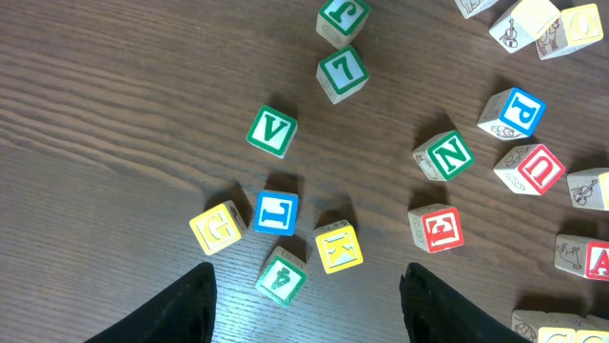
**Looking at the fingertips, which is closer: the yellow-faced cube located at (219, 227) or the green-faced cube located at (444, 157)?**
the yellow-faced cube

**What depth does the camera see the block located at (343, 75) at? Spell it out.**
twenty-four centimetres

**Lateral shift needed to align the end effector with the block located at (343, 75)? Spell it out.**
three centimetres to the right

